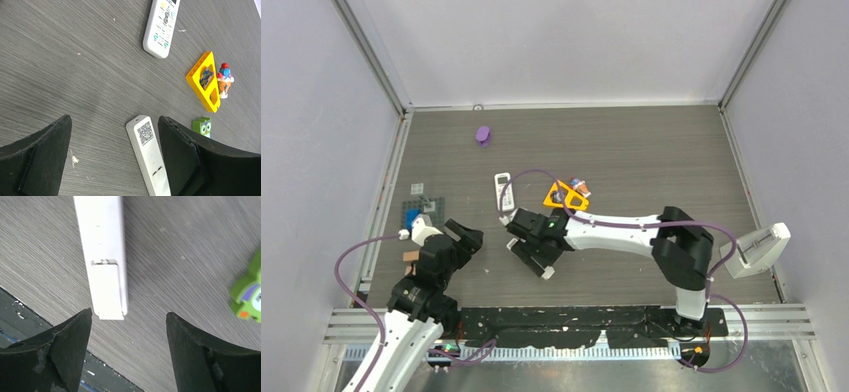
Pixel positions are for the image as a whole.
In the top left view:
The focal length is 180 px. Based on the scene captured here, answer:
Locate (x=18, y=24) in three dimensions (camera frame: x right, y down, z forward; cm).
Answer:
(-10.9, -7.1, 16.5)

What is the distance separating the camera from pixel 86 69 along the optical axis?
214mm

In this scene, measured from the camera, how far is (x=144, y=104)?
0.925 ft

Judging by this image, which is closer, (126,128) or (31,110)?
(31,110)

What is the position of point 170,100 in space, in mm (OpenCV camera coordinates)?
(72, 4, 324)

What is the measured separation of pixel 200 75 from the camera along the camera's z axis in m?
0.359

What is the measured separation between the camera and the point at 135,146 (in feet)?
0.845

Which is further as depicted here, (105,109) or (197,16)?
(197,16)

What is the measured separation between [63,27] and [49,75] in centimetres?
5.7

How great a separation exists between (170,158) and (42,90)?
0.143 metres

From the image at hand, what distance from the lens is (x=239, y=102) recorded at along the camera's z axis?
545 mm

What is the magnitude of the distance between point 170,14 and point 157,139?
206 mm

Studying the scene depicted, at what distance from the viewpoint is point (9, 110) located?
163 mm

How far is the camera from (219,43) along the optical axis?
1.455ft

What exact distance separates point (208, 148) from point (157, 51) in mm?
206

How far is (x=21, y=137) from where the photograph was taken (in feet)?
0.559

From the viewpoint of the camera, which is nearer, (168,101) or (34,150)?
(34,150)

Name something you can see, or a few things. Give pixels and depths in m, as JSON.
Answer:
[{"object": "white remote", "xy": [147, 149], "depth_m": 0.261}]
